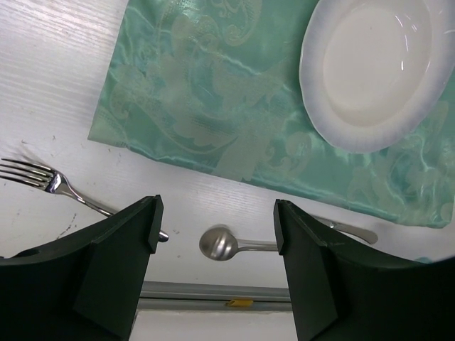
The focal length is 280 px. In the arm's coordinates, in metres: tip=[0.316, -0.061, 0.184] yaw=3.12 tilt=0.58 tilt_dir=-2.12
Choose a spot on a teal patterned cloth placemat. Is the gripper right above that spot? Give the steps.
Teal patterned cloth placemat: pixel (201, 96)
Going straight down, the gripper lands at: (173, 132)
Offset right in the picture ≈ 0.032 m
Offset up in the picture ≈ 0.037 m
Picture right, in the arm's axes = (cos(yaw), sin(yaw)) = (cos(3.12), sin(3.12)) = (-1.000, 0.022)
Picture up, in the arm's axes = (-sin(yaw), cos(yaw)) = (-0.022, -1.000)
Move = offset right × picture right + offset up × picture up = 0.032 × (-1.000, 0.022) + 0.037 × (-0.022, -1.000) = (-0.033, -0.036) m
Target = tip + move = (0.316, -0.061) + (-0.033, -0.036) = (0.283, -0.097) m
Length of the move = √((-0.033)² + (-0.036)²) = 0.049 m
Lined up (within 0.02 m)? 0.049 ≥ 0.02, so no
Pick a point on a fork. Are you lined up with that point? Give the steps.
Fork: pixel (40, 177)
Going straight down, the gripper lands at: (173, 132)
Offset right in the picture ≈ -0.135 m
Offset up in the picture ≈ -0.037 m
Picture right, in the arm's axes = (cos(yaw), sin(yaw)) = (cos(3.12), sin(3.12)) = (-1.000, 0.022)
Picture up, in the arm's axes = (-sin(yaw), cos(yaw)) = (-0.022, -1.000)
Move = offset right × picture right + offset up × picture up = -0.135 × (-1.000, 0.022) + (-0.037) × (-0.022, -1.000) = (0.136, 0.034) m
Target = tip + move = (0.316, -0.061) + (0.136, 0.034) = (0.452, -0.027) m
Length of the move = √(0.136² + 0.034²) = 0.140 m
Lined up (within 0.02 m)? 0.140 ≥ 0.02, so no
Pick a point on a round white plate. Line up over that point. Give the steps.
Round white plate: pixel (378, 57)
Going straight down, the gripper lands at: (173, 132)
Offset right in the picture ≈ 0.243 m
Offset up in the picture ≈ 0.076 m
Picture right, in the arm's axes = (cos(yaw), sin(yaw)) = (cos(3.12), sin(3.12)) = (-1.000, 0.022)
Picture up, in the arm's axes = (-sin(yaw), cos(yaw)) = (-0.022, -1.000)
Move = offset right × picture right + offset up × picture up = 0.243 × (-1.000, 0.022) + 0.076 × (-0.022, -1.000) = (-0.245, -0.071) m
Target = tip + move = (0.316, -0.061) + (-0.245, -0.071) = (0.071, -0.132) m
Length of the move = √((-0.245)² + (-0.071)²) = 0.255 m
Lined up already (within 0.02 m)? 0.255 ≥ 0.02, so no
